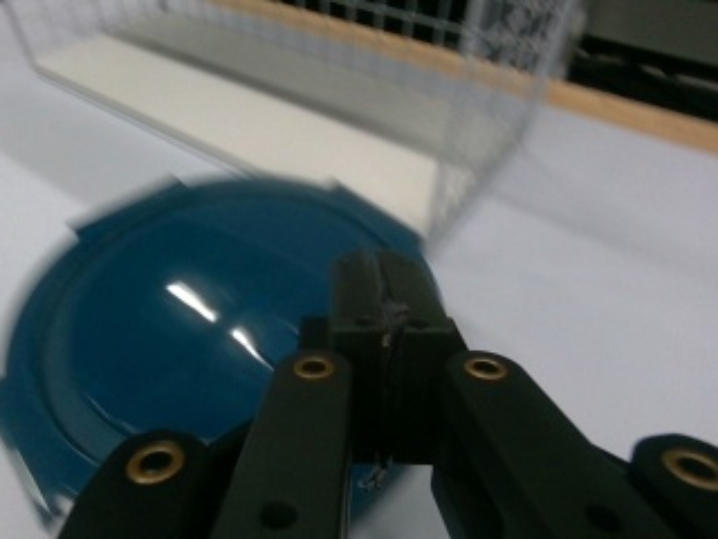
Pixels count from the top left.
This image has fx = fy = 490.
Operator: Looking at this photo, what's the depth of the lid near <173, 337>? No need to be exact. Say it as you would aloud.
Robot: Sixteen centimetres.
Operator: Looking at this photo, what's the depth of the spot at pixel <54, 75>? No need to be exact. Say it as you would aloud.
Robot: Forty centimetres.
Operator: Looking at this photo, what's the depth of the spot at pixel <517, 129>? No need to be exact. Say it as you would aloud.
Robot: Thirty-seven centimetres.
